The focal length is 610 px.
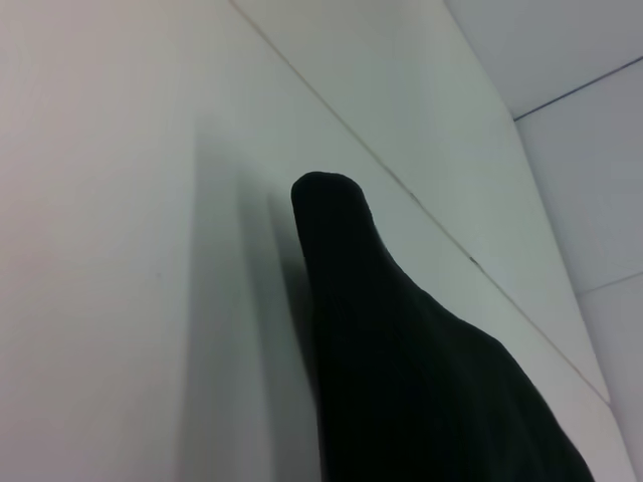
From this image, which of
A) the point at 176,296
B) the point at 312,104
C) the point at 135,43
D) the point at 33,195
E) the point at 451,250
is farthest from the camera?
the point at 451,250

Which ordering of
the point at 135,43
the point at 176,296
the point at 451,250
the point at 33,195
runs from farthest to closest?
the point at 451,250 → the point at 135,43 → the point at 176,296 → the point at 33,195

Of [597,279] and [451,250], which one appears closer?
[451,250]

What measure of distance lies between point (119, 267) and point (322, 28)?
0.959 feet

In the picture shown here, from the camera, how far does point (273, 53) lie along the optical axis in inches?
12.95

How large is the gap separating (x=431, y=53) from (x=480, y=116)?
6.16 inches

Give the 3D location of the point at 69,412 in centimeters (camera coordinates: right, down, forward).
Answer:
(-5.7, 3.9, 14.3)

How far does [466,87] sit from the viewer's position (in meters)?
0.823

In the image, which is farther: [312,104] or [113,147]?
[312,104]

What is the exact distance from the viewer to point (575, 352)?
0.745m

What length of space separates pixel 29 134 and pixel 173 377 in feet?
0.253

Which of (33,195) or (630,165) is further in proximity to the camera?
(630,165)

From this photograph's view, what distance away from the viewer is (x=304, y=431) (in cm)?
21.7

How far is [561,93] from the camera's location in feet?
3.499

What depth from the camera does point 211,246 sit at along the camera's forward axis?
214 mm

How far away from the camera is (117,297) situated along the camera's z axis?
0.169m

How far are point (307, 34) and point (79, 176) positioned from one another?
24.9 centimetres

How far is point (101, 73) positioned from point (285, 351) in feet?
0.379

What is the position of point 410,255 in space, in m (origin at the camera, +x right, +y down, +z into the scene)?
(0.061, 0.007, 0.389)

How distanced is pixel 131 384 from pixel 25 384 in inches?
1.17

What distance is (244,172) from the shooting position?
9.98 inches

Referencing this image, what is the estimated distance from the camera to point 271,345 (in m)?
0.222

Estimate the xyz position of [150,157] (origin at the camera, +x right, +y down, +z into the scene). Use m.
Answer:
(-0.055, -0.029, 0.205)
